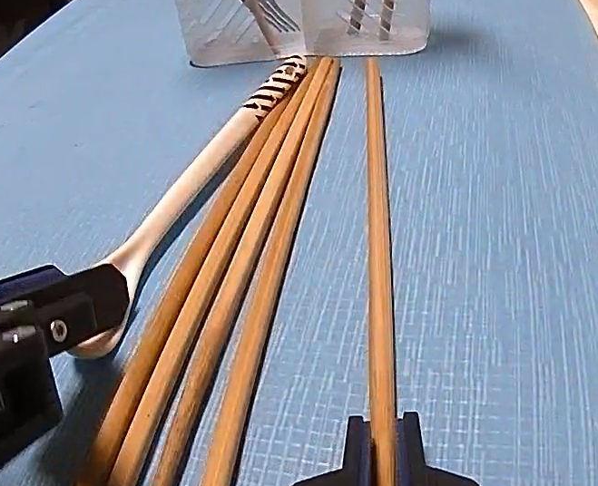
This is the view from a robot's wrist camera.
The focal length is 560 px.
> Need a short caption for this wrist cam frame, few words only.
Utensils on a blue mat
> Say how far the single chopstick at (378, 247) is from the point at (72, 223). (Unit: centimeters)
Just about 12.6 cm.
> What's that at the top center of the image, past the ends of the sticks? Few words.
translucent white plastic container
> Is the single chopstick at (378, 247) at less than 40 cm from the camera? Reply YES or NO.
YES
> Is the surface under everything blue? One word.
Yes
> How far is the point at (426, 435) from where the picture was taken? (Unit: centimeters)
That's 12.5 cm.
